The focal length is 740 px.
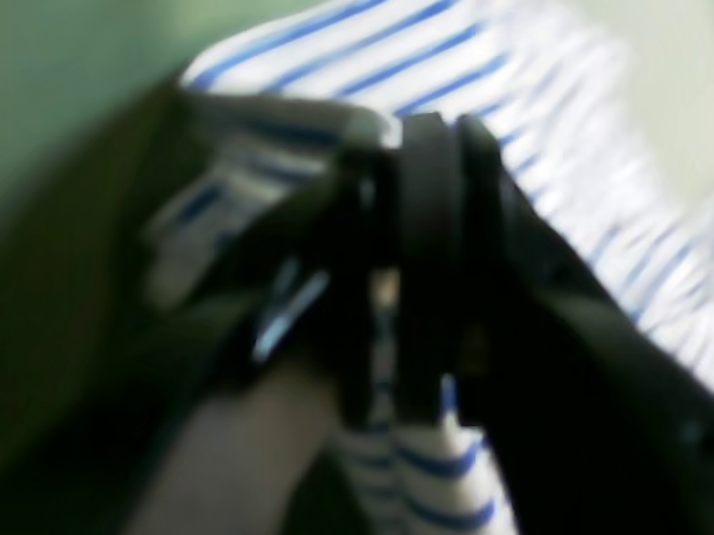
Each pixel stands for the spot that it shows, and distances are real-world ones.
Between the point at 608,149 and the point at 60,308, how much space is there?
0.348 metres

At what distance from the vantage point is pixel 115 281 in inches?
9.95

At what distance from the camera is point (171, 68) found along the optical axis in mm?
263

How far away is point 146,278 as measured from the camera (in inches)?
10.23

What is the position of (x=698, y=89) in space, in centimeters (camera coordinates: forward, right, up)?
(55.8, 26.9, 14.1)

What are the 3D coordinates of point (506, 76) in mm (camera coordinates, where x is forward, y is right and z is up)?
(389, 81, 103)

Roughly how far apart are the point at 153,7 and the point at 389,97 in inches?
4.52

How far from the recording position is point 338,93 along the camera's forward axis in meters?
0.311

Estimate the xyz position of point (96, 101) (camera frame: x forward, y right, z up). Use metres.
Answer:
(0.246, -0.086, 0.055)

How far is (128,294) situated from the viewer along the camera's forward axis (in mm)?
257

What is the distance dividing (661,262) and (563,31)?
0.584 ft

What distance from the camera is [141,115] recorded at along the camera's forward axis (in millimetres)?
256

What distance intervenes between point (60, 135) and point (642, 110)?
39.5 cm

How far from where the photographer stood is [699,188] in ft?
1.851

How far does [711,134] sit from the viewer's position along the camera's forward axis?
0.581 m

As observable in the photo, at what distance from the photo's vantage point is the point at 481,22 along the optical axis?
37.4 cm

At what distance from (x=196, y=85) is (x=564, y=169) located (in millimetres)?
242
